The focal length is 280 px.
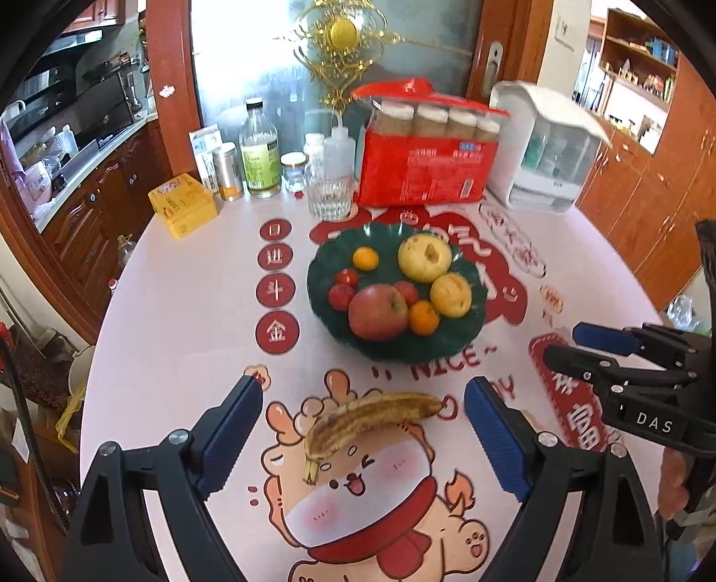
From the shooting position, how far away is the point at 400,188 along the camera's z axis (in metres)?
0.47

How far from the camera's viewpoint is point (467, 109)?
411mm

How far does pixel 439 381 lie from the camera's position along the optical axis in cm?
30.4

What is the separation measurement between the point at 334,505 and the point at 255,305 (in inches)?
10.28

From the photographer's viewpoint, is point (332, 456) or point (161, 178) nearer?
point (332, 456)

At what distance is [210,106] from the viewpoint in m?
0.44

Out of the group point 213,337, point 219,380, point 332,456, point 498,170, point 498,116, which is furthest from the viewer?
point 498,170

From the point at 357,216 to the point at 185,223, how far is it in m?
0.32

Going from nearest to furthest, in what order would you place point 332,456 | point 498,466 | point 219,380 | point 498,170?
1. point 498,466
2. point 332,456
3. point 219,380
4. point 498,170

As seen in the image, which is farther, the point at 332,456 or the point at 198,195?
the point at 198,195

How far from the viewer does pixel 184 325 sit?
1.073 ft

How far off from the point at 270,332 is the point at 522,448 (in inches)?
12.23

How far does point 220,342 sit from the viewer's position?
31.6cm

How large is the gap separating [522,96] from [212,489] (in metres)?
0.66

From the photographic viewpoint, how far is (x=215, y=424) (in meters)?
0.07

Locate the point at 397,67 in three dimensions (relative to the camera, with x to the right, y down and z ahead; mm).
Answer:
(83, -482, 459)

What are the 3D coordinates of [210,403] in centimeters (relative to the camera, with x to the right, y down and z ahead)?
(-16.6, 12.3, 26.6)

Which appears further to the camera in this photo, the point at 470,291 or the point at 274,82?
the point at 274,82

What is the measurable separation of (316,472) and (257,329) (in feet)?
0.61

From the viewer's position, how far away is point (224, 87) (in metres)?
0.42

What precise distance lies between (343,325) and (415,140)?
0.32 m

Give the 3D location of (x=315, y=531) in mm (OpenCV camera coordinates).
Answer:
(-41, 226, 191)

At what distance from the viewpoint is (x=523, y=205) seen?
564mm
